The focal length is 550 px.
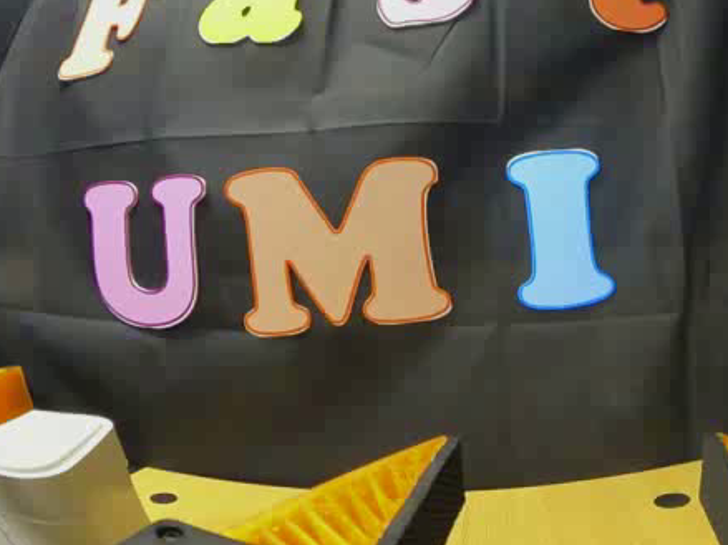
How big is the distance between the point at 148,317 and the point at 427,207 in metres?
0.55

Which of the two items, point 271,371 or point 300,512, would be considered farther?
point 271,371

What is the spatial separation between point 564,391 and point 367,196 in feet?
1.55

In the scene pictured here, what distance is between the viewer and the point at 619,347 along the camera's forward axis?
775 mm

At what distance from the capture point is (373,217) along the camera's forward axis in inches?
34.56

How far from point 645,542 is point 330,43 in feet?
3.38

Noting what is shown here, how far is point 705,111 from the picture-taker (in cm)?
75.6

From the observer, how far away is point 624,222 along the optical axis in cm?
79.1

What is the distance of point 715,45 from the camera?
0.76 metres

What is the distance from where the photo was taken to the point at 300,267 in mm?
893

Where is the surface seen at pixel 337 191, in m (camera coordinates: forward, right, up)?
(0.896, -0.047, 0.149)

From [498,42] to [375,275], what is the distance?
50.8 centimetres

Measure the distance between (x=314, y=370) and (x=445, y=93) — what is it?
561 millimetres

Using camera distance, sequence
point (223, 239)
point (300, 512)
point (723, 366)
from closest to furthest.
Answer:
point (300, 512), point (723, 366), point (223, 239)

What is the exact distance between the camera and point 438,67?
88.7cm

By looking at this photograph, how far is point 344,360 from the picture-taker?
873mm

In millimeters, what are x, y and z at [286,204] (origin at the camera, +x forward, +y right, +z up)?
(904, -134, 124)

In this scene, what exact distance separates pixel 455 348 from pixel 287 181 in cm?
41.3

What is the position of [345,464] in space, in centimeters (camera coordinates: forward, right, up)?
(86.6, -5.3, -35.7)

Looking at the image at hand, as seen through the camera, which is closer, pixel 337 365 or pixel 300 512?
pixel 300 512

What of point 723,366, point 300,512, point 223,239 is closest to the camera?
point 300,512

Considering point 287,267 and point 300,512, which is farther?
point 287,267

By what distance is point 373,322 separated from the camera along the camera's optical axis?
86.6cm
